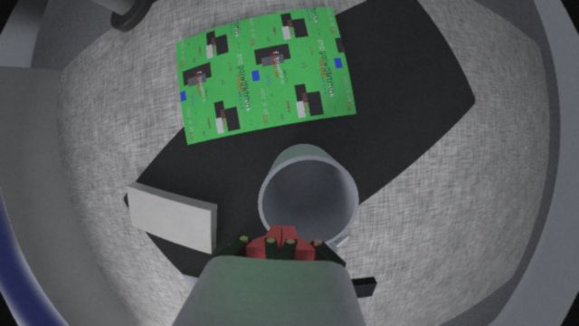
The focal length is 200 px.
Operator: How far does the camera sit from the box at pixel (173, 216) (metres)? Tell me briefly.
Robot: Roughly 0.219 m.
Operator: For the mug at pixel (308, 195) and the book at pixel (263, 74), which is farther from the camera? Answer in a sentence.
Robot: It's the mug.
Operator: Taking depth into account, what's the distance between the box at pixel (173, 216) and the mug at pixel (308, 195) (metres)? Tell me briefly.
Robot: About 0.177 m apart.
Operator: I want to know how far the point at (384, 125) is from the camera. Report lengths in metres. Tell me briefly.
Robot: Approximately 0.212 m.
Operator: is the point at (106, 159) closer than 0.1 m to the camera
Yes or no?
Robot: No
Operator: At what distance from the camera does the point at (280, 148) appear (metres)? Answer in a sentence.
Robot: Its depth is about 0.220 m.
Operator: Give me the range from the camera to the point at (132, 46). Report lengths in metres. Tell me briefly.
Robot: About 0.196 m from the camera.
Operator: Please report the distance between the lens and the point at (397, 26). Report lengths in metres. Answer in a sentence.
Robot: The camera is 0.186 m from the point at (397, 26).
